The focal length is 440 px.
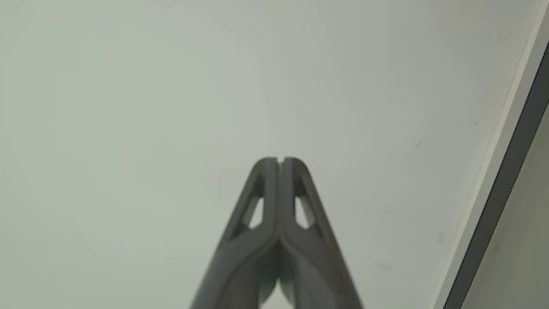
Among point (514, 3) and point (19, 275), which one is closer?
point (514, 3)

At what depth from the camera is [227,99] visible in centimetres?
66.8

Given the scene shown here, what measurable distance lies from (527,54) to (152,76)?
563 mm

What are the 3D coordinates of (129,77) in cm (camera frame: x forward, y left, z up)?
(64.4, 21.4, 11.4)

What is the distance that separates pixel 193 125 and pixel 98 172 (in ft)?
0.596

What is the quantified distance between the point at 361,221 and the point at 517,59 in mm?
373

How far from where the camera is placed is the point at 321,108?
68.2 centimetres

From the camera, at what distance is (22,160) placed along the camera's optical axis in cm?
70.7

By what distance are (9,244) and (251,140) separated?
48.3 centimetres

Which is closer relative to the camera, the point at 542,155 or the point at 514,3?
the point at 514,3

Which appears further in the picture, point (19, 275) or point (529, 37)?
point (19, 275)

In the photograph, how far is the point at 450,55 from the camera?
0.644 metres

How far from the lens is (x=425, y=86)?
0.669 m

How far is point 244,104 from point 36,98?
309mm

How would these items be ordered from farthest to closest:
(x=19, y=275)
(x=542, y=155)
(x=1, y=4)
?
1. (x=19, y=275)
2. (x=542, y=155)
3. (x=1, y=4)

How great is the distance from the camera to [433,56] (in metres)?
0.645

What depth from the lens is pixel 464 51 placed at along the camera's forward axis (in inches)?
25.29

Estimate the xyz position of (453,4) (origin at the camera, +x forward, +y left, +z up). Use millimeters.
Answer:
(605, -252, 213)

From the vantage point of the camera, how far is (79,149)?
0.702 meters

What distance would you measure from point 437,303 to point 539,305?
238 millimetres

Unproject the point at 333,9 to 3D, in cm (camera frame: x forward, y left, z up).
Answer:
(60.4, -8.1, 20.3)

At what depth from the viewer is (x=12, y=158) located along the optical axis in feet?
2.308

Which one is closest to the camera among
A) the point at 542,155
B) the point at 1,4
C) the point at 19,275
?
the point at 1,4
